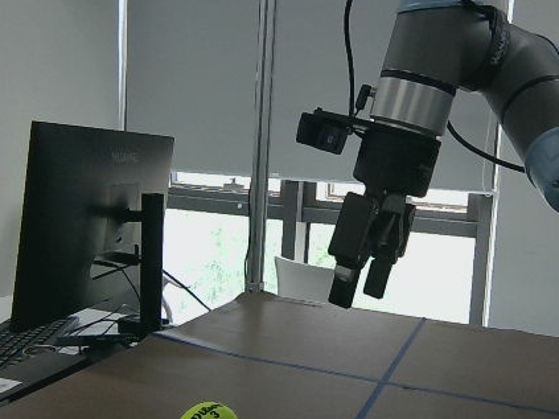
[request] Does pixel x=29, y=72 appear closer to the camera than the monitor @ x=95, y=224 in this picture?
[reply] No.
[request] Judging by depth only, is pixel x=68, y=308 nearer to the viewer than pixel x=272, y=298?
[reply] Yes.
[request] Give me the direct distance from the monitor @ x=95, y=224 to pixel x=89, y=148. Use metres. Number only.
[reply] 0.136
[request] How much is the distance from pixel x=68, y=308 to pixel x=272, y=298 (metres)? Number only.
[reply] 0.447
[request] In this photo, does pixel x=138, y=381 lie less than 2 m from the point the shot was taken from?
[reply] Yes.
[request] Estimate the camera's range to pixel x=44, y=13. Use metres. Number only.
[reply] 2.477
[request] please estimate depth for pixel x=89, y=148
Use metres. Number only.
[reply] 1.044
